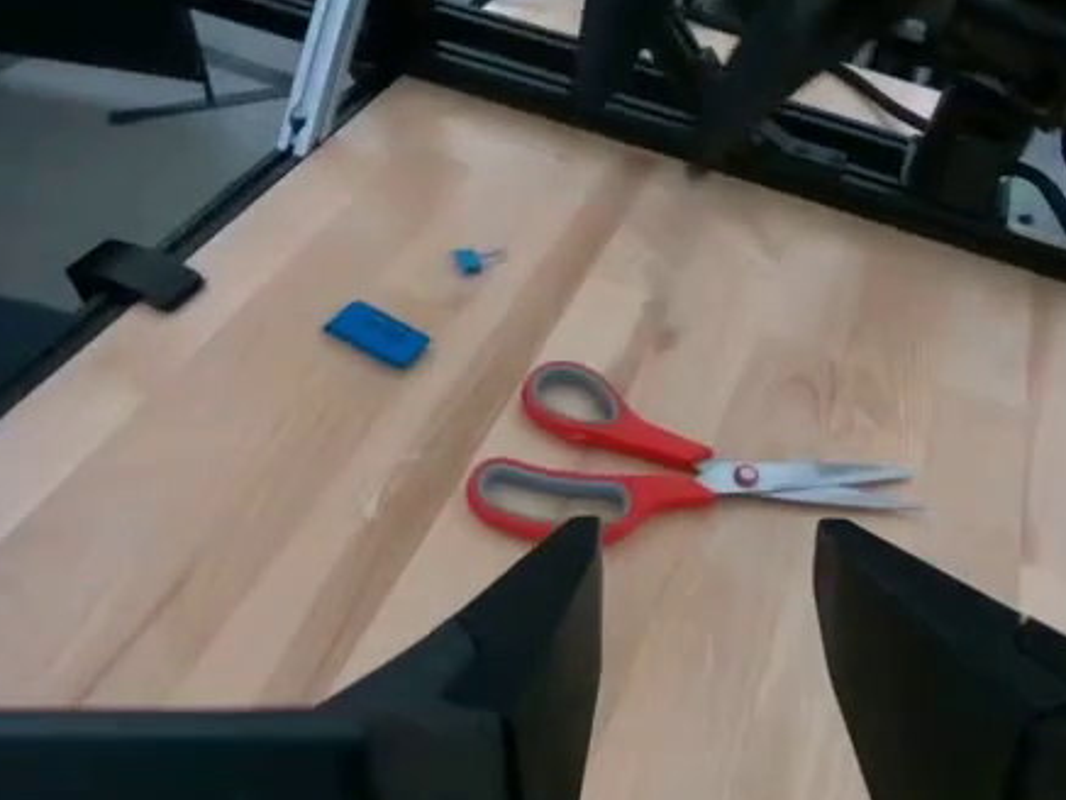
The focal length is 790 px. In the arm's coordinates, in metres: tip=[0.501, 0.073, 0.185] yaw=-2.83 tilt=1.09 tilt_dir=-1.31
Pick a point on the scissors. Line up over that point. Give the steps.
Scissors: pixel (789, 481)
Where the gripper would land: below the image
Offset right in the image ≈ 0.078 m
Offset up in the image ≈ 0.148 m
Image right, in the arm's axes = (cos(yaw), sin(yaw)) = (cos(-2.83), sin(-2.83)) = (-0.952, -0.307)
Image up, in the arm's axes = (-sin(yaw), cos(yaw)) = (0.307, -0.952)
Move = offset right × image right + offset up × image up = 0.078 × (-0.952, -0.307) + 0.148 × (0.307, -0.952) = (-0.029, -0.165) m
Goal = tip + move = (0.501, 0.073) + (-0.029, -0.165) = (0.472, -0.092) m
Length of the move = √((-0.029)² + (-0.165)²) = 0.168 m
Lined up before the move (within 0.02 m)? 0.168 ≥ 0.02, so no
